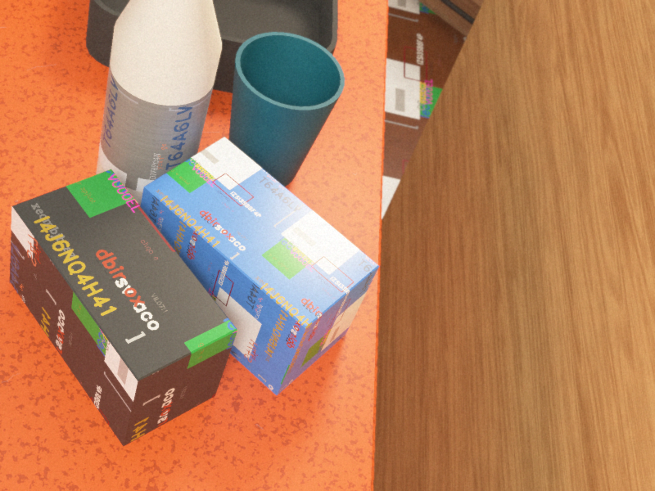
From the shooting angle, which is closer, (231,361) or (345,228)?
(231,361)

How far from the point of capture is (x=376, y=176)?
0.74m

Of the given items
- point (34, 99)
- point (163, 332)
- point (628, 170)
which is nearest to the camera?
point (163, 332)

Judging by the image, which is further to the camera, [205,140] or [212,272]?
[205,140]

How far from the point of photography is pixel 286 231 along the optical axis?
584 millimetres

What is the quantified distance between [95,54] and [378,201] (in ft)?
0.76

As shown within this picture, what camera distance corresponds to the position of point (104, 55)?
28.69 inches

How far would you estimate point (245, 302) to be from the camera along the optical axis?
0.57 metres

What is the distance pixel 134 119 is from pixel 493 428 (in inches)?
13.42

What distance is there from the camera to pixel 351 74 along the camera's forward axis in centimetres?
80.1

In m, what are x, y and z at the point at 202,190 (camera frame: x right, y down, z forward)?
(-0.072, -0.032, 0.587)

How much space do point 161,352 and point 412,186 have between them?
0.65 metres

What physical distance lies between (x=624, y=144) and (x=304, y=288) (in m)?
0.21

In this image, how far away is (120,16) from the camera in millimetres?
554

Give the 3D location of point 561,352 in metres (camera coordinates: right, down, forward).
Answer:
(0.147, 0.067, 0.639)

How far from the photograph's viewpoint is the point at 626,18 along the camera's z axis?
647 mm

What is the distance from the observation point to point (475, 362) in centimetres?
79.6

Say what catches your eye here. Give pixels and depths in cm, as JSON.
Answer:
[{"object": "box", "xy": [260, 259], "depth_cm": 56.7}]
